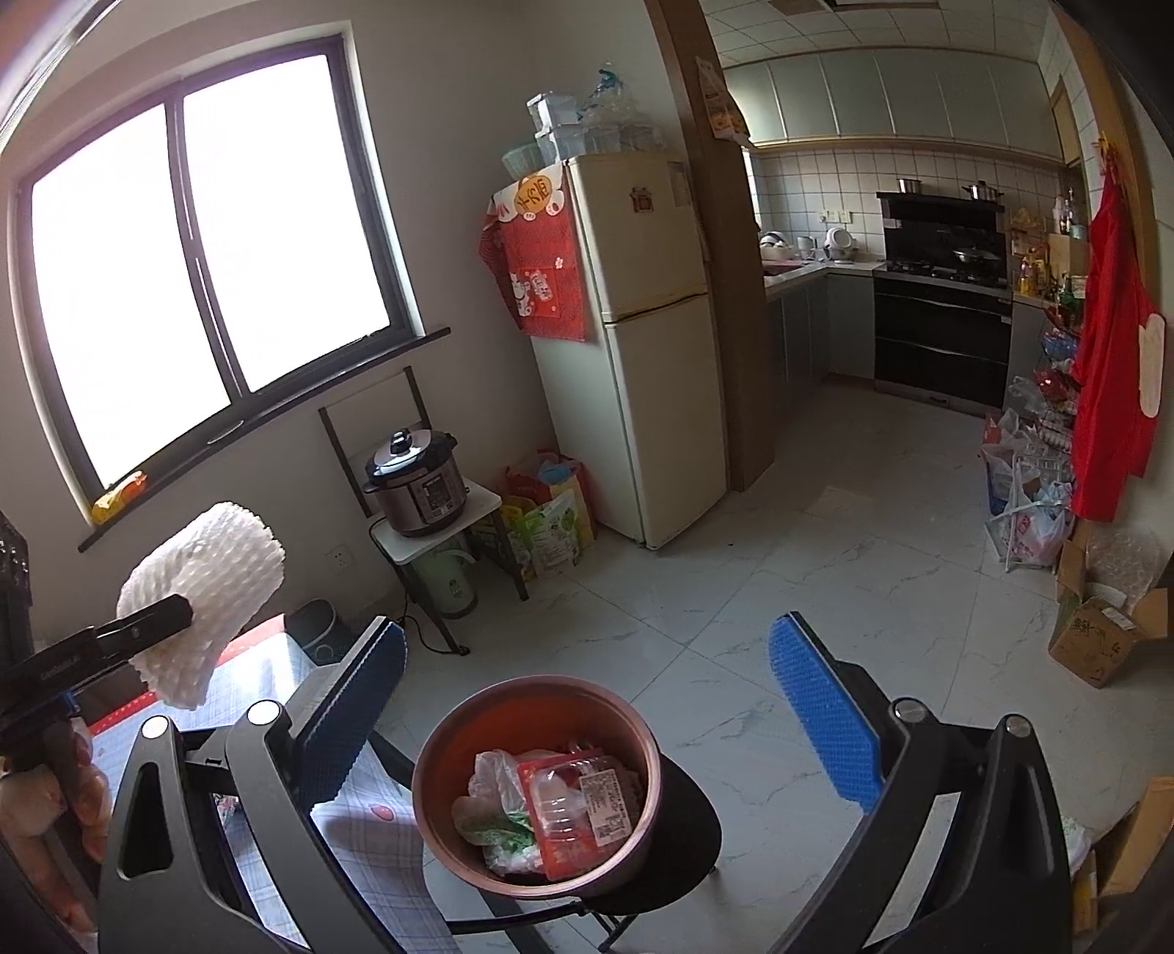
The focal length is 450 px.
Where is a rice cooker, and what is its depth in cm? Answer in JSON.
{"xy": [415, 485], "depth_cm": 121.2}
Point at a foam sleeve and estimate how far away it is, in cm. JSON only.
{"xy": [202, 588], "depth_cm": 17.1}
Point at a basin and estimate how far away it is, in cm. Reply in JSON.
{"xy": [470, 742], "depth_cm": 45.5}
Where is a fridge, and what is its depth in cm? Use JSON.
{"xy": [646, 346], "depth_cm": 133.9}
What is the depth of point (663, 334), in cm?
137.0
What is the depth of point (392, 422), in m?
1.501
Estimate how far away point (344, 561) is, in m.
1.504
